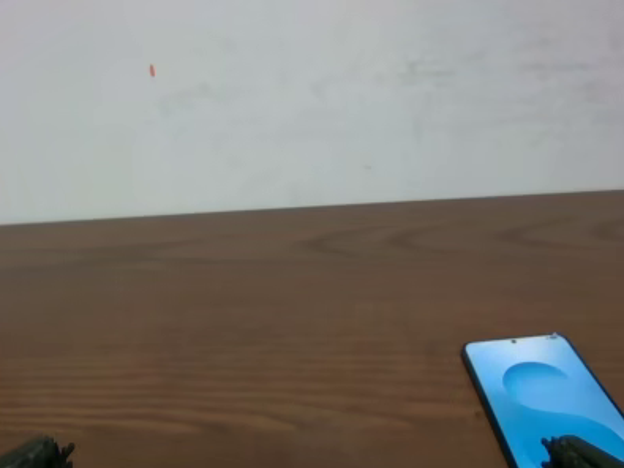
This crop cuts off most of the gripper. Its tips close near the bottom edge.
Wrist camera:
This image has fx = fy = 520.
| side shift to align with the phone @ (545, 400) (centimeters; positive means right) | 15 |
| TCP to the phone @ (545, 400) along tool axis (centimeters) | 18 |
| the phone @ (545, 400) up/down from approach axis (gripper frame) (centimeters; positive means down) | 13 |
